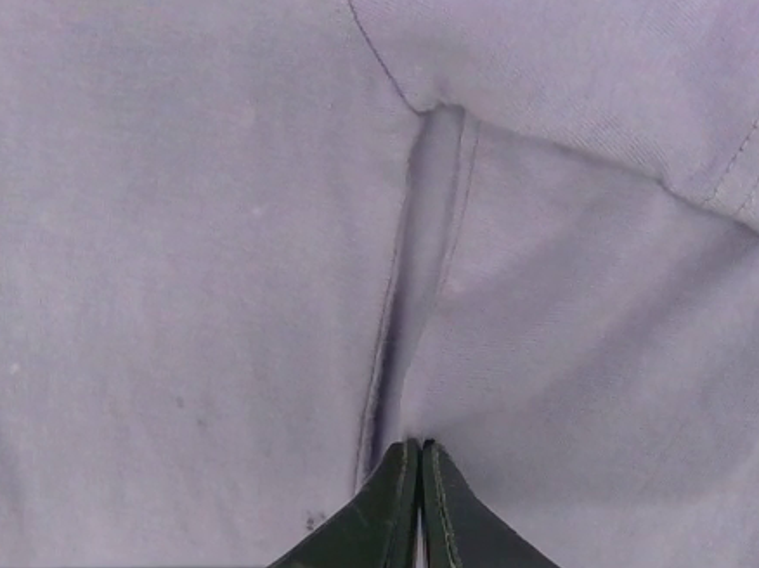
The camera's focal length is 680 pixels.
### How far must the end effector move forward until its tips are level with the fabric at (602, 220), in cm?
4.0 centimeters

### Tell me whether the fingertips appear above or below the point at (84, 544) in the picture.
Above

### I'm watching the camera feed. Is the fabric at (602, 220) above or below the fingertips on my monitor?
Above

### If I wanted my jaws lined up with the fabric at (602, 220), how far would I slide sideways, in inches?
Right 1.6 inches

